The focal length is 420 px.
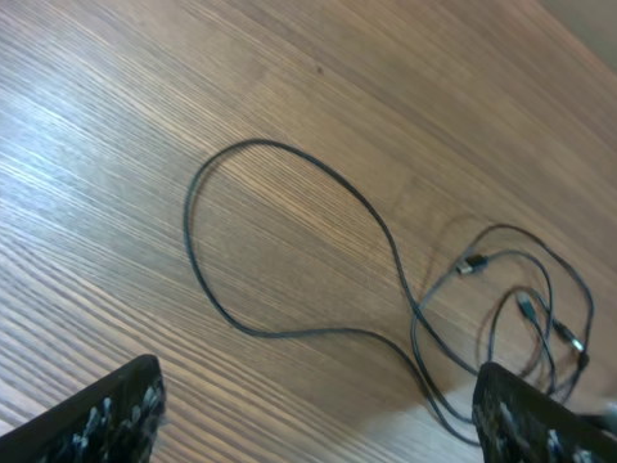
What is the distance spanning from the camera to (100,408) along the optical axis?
7.1 centimetres

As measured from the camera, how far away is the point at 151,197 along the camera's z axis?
31.8 centimetres

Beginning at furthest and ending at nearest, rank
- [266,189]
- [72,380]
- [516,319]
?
1. [516,319]
2. [266,189]
3. [72,380]

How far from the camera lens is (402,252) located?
0.38m

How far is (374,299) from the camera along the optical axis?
14.22 inches

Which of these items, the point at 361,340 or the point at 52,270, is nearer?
the point at 52,270

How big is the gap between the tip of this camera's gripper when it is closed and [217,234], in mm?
247

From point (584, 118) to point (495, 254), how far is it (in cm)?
21.5

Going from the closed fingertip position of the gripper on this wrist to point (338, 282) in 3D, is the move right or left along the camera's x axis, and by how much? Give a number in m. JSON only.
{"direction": "right", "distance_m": 0.023}

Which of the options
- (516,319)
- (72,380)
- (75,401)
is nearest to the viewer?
(75,401)

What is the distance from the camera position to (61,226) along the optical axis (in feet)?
0.98

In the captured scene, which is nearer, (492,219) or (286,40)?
(286,40)

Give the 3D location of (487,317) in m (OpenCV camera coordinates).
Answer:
(0.173, 0.082, 0.394)

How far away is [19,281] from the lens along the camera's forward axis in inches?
11.26

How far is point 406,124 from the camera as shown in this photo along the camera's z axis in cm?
39.6

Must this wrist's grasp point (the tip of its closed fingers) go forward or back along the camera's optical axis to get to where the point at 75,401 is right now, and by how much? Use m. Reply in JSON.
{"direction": "back", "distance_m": 0.024}

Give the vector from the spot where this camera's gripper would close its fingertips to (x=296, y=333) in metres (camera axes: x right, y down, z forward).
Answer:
(-0.012, 0.048, 0.241)

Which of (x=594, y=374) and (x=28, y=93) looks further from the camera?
(x=594, y=374)

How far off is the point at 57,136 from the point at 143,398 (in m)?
0.28

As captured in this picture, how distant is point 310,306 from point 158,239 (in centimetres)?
12.9

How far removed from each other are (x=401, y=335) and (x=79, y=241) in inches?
10.49

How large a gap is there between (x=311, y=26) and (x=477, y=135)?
19.6 centimetres

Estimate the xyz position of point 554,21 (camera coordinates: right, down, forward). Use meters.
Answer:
(0.291, -0.249, 0.478)

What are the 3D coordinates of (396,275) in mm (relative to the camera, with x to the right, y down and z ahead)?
(79, 40, 370)

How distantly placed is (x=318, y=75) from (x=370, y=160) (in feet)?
0.29

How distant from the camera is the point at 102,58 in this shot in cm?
32.1

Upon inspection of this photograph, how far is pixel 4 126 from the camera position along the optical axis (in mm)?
295
